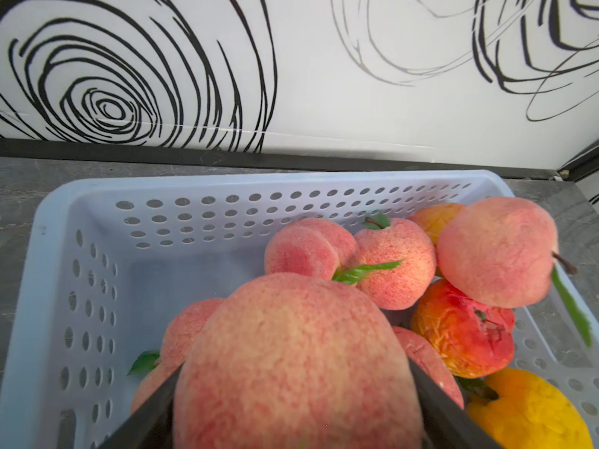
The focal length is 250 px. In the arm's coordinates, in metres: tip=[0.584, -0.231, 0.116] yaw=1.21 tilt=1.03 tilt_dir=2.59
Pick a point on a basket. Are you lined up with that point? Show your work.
Basket: pixel (141, 245)
Where the gripper would land if lowered vertically: (296, 368)
Offset right in the picture ≈ -0.088 m
Offset up in the picture ≈ 0.074 m
Picture right, in the arm's axes = (cos(yaw), sin(yaw)) = (cos(1.21), sin(1.21)) = (0.353, 0.936)
Picture up, in the arm's axes = (-sin(yaw), cos(yaw)) = (-0.936, 0.353)
Move = offset right × picture right + offset up × picture up = -0.088 × (0.353, 0.936) + 0.074 × (-0.936, 0.353) = (-0.100, -0.056) m
Goal = tip + move = (0.584, -0.231) + (-0.100, -0.056) = (0.484, -0.287) m
Length of the move = √((-0.100)² + (-0.056)²) = 0.115 m
Lined up (within 0.02 m)? 0.115 ≥ 0.02, so no
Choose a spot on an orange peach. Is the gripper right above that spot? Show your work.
Orange peach: pixel (465, 327)
Where the gripper would land if lowered vertically: (296, 368)
Offset right in the picture ≈ 0.138 m
Offset up in the picture ≈ 0.028 m
Picture right, in the arm's axes = (cos(yaw), sin(yaw)) = (cos(1.21), sin(1.21)) = (0.353, 0.936)
Picture up, in the arm's axes = (-sin(yaw), cos(yaw)) = (-0.936, 0.353)
Move = offset right × picture right + offset up × picture up = 0.138 × (0.353, 0.936) + 0.028 × (-0.936, 0.353) = (0.023, 0.139) m
Goal = tip + move = (0.584, -0.231) + (0.023, 0.139) = (0.607, -0.092) m
Length of the move = √(0.023² + 0.139²) = 0.141 m
Lined up (within 0.02 m)? 0.141 ≥ 0.02, so no
